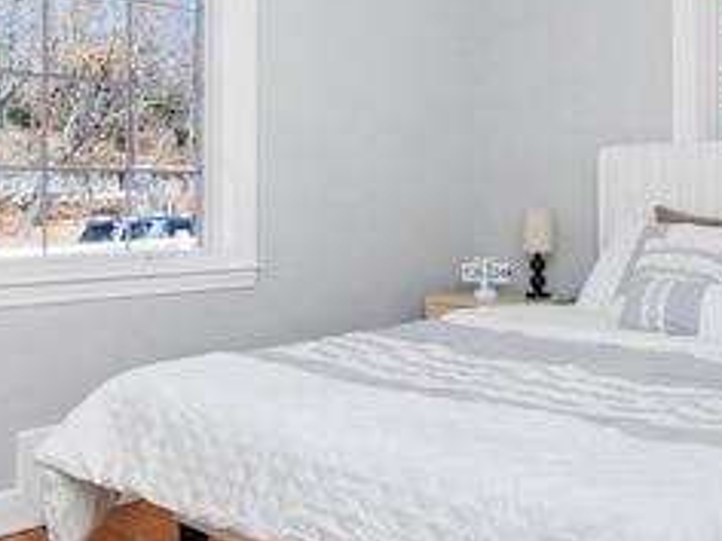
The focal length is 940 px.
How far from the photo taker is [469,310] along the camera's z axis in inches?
145

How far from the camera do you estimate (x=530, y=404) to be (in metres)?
2.11

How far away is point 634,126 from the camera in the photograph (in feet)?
13.3

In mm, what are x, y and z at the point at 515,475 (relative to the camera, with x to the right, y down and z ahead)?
(276, 353, 1662)

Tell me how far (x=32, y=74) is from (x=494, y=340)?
1866 millimetres

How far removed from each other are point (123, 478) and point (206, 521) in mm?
302

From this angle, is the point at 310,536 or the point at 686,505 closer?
the point at 686,505

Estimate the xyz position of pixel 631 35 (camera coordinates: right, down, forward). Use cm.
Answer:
(122, -105, 402)

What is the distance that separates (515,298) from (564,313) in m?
0.90

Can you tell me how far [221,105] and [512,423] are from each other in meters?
2.28

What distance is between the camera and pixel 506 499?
1.63 metres

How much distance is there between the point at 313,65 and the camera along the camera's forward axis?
4.07 meters

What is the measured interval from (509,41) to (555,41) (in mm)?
296

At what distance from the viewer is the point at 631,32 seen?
13.2 feet

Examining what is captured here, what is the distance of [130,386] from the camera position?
2.53 meters

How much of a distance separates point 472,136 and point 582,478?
332cm

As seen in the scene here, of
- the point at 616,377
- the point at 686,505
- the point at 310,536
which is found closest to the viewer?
the point at 686,505

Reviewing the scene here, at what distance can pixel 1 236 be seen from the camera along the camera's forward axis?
3.44 metres

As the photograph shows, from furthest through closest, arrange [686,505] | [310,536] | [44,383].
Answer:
[44,383], [310,536], [686,505]

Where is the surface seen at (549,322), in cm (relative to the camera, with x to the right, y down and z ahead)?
(66, 18, 324)

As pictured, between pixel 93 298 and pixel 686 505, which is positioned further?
pixel 93 298

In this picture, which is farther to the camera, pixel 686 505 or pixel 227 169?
pixel 227 169

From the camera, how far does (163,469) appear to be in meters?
2.37
